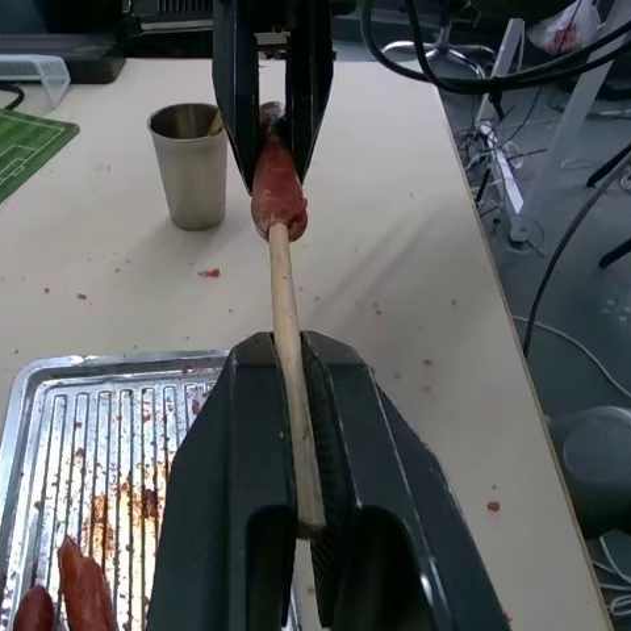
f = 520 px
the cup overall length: 3.7 inches.
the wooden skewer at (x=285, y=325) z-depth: 3.7 inches.
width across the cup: 1.9 inches.
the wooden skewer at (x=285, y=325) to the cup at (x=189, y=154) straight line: 11.7 inches.
